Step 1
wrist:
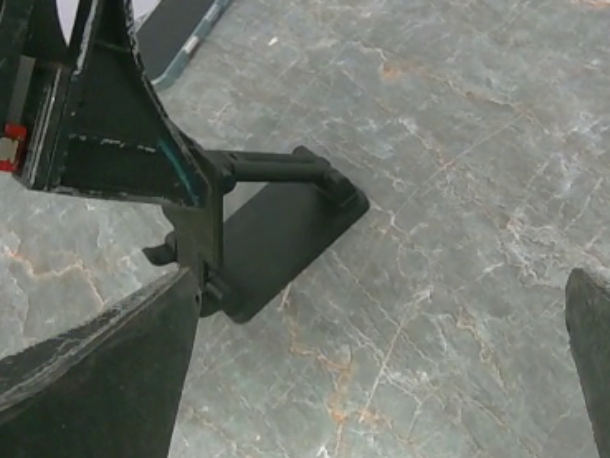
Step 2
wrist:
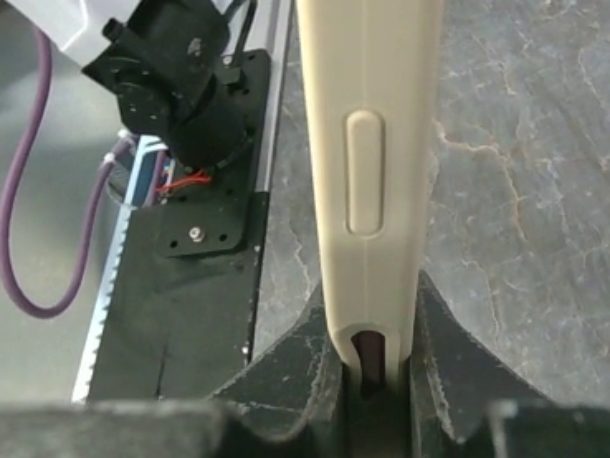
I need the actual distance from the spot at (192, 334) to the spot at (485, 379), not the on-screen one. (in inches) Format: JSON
{"estimate_in": 15.3}

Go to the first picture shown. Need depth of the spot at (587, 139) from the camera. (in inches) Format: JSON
{"estimate_in": 15.1}

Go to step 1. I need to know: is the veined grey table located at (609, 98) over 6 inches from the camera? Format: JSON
{"estimate": true}

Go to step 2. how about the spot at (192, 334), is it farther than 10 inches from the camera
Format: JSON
{"estimate": true}

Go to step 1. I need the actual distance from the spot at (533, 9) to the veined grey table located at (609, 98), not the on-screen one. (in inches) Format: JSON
{"estimate_in": 4.4}

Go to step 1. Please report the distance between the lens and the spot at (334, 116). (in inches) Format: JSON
{"estimate_in": 18.8}

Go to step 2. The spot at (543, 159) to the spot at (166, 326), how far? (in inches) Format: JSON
{"estimate_in": 11.2}

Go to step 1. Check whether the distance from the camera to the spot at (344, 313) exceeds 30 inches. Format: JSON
{"estimate": false}

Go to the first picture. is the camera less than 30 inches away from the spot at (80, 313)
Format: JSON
{"estimate": true}

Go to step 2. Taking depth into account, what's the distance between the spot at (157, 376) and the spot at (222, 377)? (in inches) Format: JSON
{"estimate_in": 1.9}

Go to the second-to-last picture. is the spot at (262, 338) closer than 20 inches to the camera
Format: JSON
{"estimate": true}

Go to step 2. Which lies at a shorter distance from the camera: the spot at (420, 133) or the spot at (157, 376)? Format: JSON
{"estimate": "spot at (420, 133)"}

